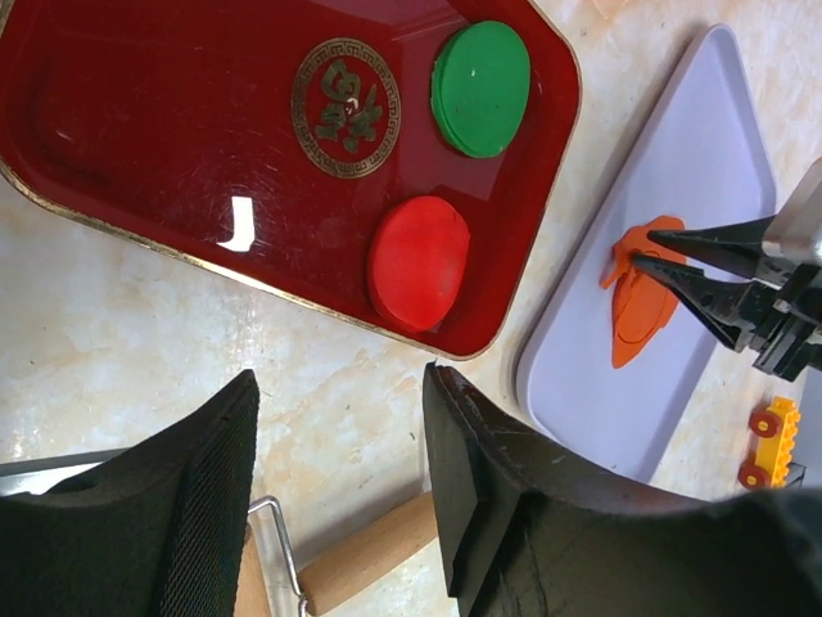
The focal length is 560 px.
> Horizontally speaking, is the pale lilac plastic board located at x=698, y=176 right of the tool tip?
yep
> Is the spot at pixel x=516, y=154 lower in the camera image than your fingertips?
nope
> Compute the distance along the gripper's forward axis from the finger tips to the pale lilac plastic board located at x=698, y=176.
26 centimetres
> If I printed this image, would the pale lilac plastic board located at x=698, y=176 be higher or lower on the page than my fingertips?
higher
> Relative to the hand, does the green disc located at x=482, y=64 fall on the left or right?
right
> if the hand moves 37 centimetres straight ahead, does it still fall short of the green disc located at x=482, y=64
nope
